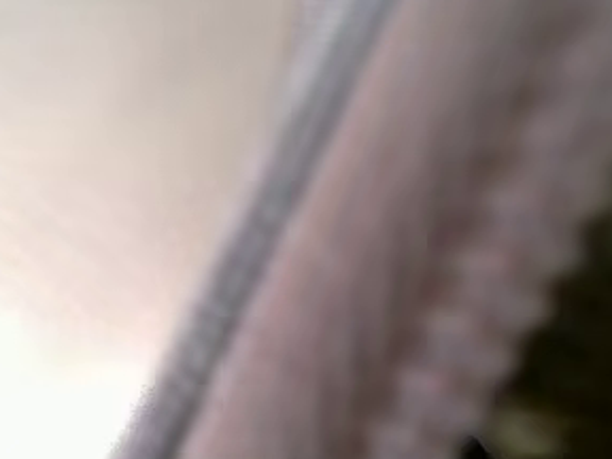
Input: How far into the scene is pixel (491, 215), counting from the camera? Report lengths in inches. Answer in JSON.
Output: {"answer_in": 3.1}
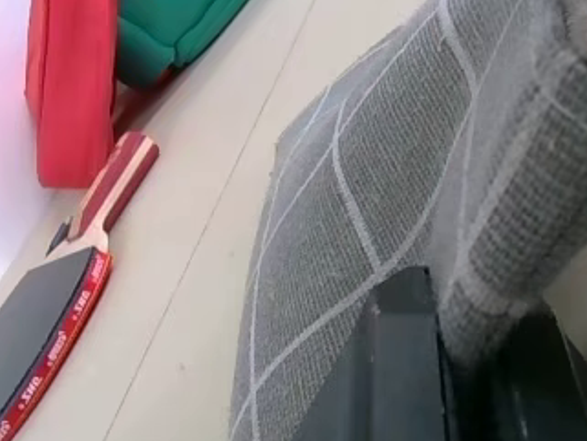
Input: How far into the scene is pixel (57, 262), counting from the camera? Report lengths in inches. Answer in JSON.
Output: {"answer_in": 18.3}
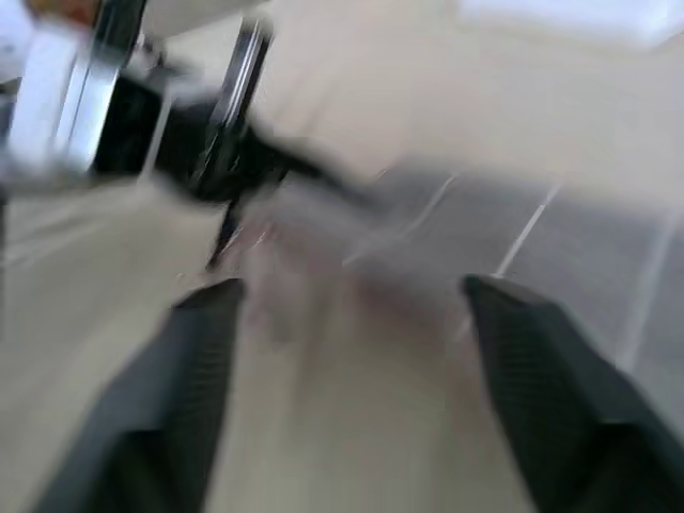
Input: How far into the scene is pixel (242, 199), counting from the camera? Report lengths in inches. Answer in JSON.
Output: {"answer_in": 8.5}
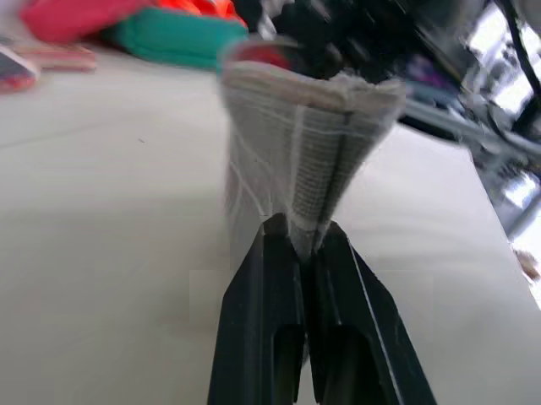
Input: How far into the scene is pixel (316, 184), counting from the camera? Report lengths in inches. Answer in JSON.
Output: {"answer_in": 2.5}
